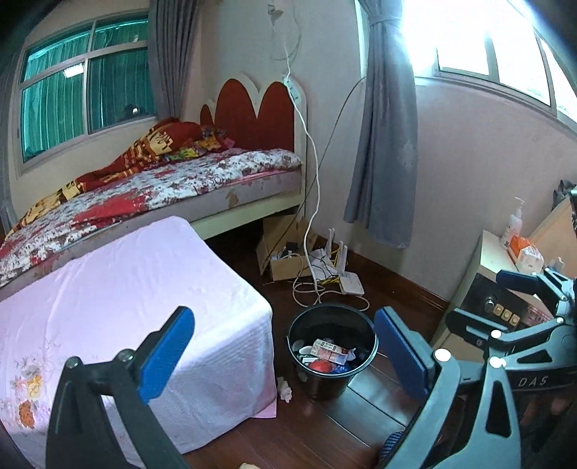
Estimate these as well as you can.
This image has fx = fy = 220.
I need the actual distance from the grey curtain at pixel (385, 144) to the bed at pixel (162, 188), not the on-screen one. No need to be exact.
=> 33 inches
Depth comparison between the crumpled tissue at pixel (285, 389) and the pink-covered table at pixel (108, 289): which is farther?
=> The crumpled tissue
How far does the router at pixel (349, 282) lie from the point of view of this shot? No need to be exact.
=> 39 inches
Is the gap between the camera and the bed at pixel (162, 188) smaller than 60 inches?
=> Yes
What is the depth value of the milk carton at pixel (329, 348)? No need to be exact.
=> 23 inches
